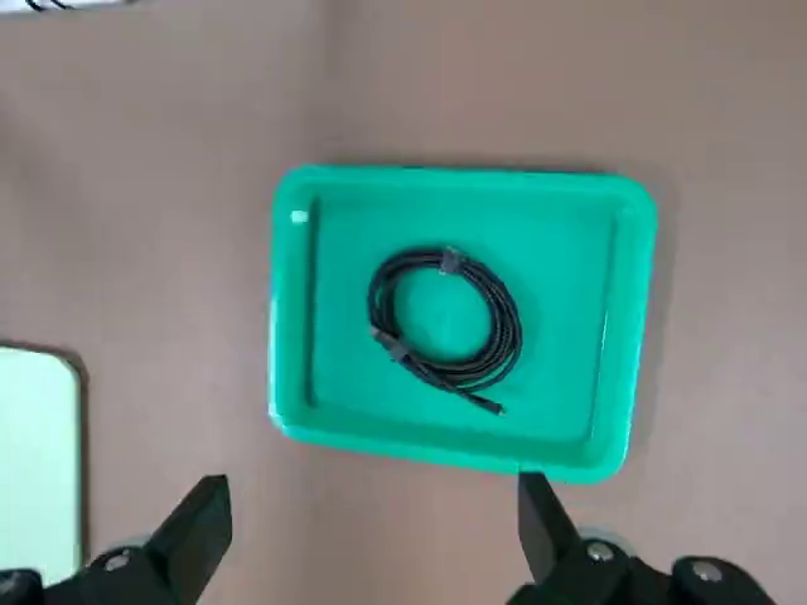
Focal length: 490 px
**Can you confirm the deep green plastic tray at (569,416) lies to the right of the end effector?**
Yes.

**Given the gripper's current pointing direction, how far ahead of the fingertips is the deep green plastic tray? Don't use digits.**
Twenty-eight centimetres.

